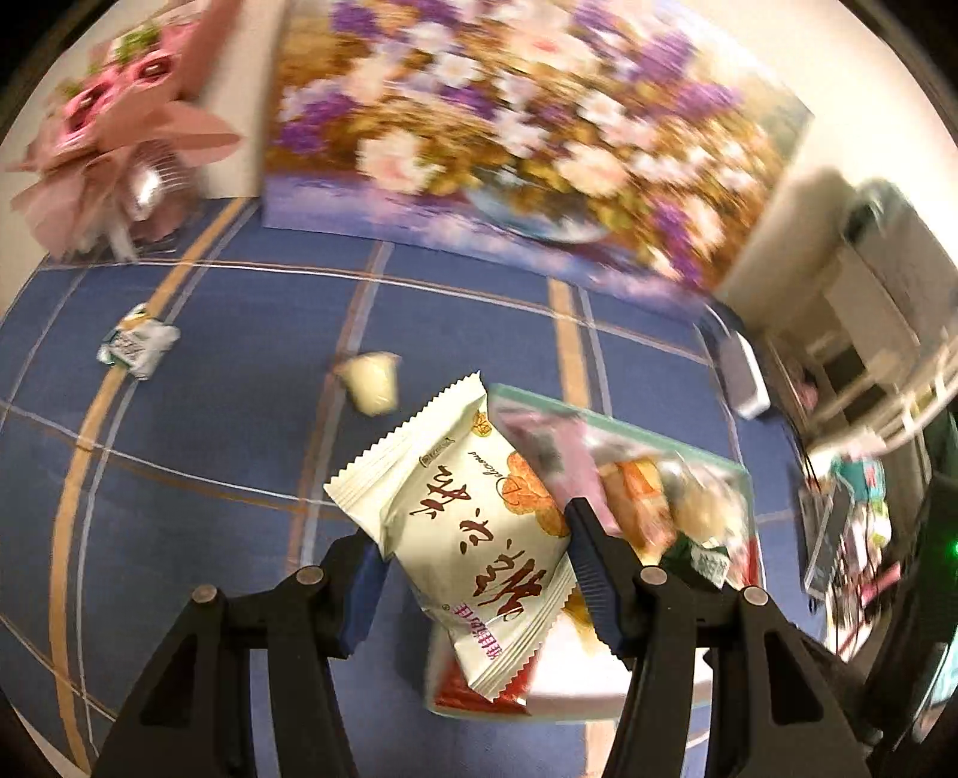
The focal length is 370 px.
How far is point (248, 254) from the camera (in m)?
0.315
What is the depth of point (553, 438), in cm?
25.3
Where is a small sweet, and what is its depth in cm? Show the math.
Pixel: (367, 376)
Endpoints: (367, 353), (367, 415)
Size in pixels = 415 - 353 = 62 px
Physical size ≈ 4.3 cm
Depth = focal length * physical size / size in pixels = 370 * 4.3 / 62 = 25.7 cm
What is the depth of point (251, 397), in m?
0.244
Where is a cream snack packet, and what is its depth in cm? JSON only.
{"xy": [443, 495], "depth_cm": 9.8}
